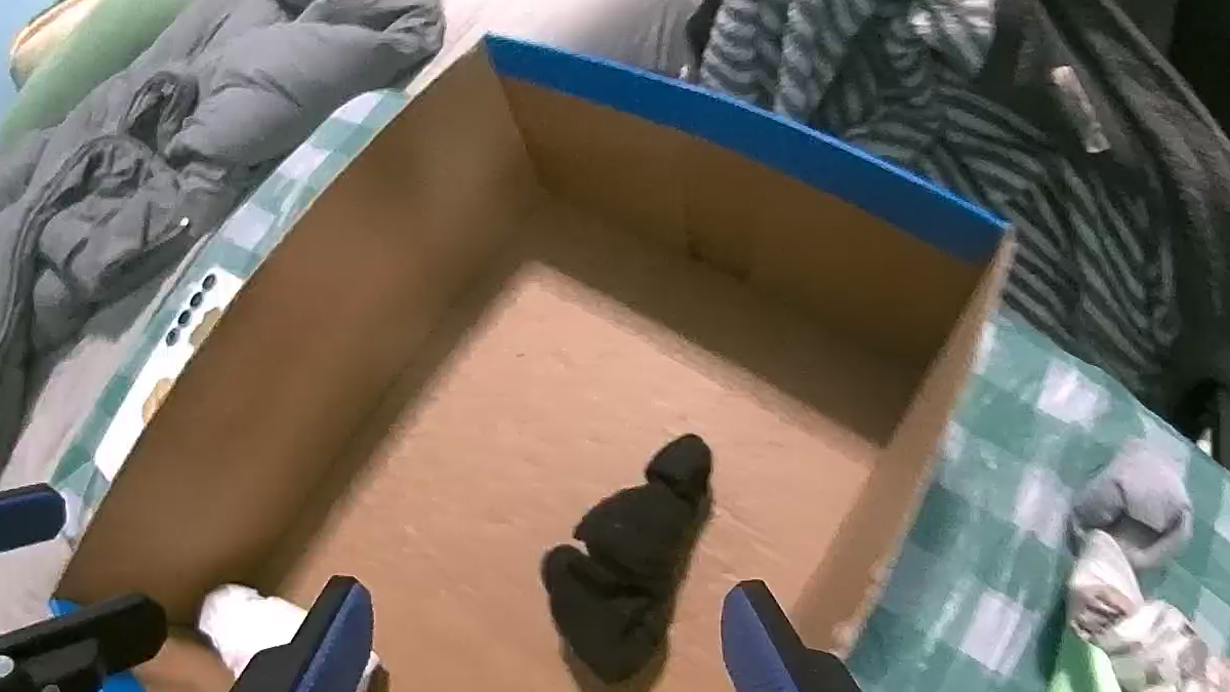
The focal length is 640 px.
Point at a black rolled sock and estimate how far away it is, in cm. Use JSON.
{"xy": [630, 578], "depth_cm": 22.2}
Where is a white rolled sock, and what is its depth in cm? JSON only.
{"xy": [262, 624], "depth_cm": 24.6}
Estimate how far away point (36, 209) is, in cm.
67.1
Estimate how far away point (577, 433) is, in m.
0.283
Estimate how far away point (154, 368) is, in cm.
36.5
